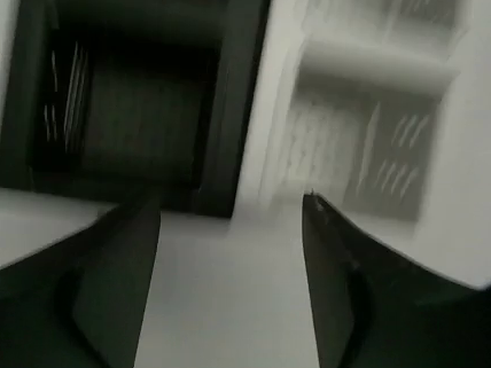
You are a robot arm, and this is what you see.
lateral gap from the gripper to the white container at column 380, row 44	7.0 centimetres to the right
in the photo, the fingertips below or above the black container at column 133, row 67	below
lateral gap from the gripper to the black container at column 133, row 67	7.4 centimetres to the left
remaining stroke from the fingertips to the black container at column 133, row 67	16.5 centimetres
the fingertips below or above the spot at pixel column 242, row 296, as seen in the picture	above
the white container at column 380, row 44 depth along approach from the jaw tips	9.6 centimetres
